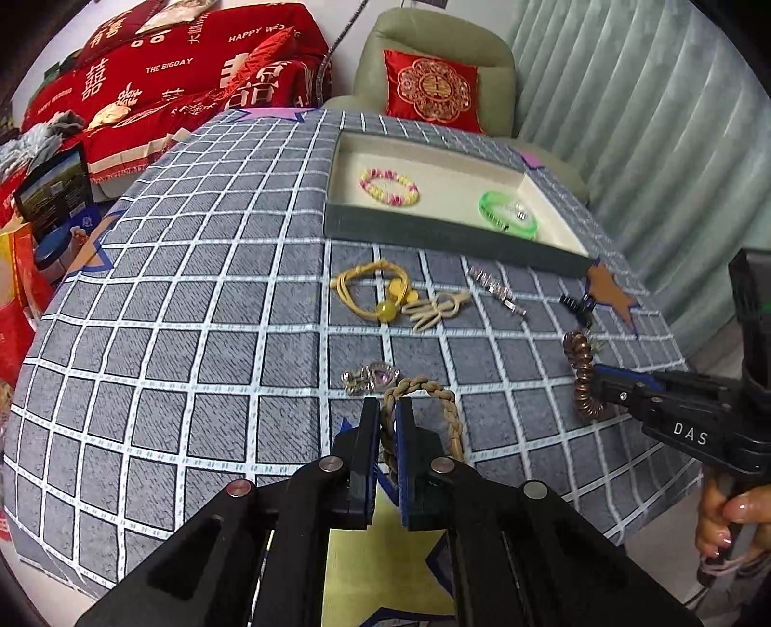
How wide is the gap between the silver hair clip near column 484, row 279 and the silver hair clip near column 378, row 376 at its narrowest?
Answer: about 0.114 meters
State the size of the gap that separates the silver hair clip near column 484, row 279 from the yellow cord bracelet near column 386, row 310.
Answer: about 0.065 meters
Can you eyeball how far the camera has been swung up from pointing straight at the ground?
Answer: about 40 degrees
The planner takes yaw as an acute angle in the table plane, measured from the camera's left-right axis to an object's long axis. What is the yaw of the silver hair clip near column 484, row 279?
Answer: about 45 degrees
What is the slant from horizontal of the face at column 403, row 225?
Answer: about 88 degrees
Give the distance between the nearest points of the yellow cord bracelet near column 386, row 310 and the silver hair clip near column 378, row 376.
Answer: about 0.030 meters
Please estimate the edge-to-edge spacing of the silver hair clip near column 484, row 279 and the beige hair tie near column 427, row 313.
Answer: about 0.028 meters
